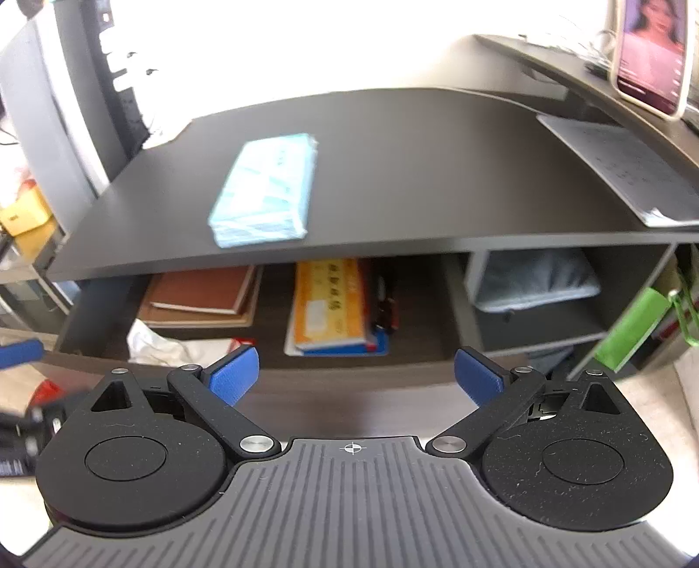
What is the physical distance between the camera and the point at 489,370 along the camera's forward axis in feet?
0.32

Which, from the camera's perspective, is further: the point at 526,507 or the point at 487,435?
the point at 487,435

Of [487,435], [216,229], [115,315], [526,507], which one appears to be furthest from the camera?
[115,315]

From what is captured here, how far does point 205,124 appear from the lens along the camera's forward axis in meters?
0.60

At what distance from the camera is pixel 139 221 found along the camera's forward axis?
0.37m

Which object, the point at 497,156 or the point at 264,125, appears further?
the point at 264,125

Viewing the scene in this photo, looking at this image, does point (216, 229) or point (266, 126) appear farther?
point (266, 126)

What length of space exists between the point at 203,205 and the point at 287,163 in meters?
0.12

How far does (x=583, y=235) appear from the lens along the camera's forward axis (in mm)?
282

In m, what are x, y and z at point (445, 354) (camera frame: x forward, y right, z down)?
(0.347, 0.101, 0.082)

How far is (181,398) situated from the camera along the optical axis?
73mm

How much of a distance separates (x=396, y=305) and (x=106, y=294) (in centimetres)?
43.9

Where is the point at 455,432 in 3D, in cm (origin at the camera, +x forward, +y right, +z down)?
(6.3, 2.2, 3.3)

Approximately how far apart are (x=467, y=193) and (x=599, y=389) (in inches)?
11.38

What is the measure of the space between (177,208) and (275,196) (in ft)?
0.58

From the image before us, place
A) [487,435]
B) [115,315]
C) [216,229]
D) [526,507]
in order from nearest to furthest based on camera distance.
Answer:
[526,507]
[487,435]
[216,229]
[115,315]

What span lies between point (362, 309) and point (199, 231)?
8.56 inches

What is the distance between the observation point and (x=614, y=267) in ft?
1.52

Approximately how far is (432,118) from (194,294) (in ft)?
1.50

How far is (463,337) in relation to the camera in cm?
28.6

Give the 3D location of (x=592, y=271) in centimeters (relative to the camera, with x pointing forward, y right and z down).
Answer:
(51.5, 46.6, -2.0)

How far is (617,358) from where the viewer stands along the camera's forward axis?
664mm

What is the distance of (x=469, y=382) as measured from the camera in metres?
0.11
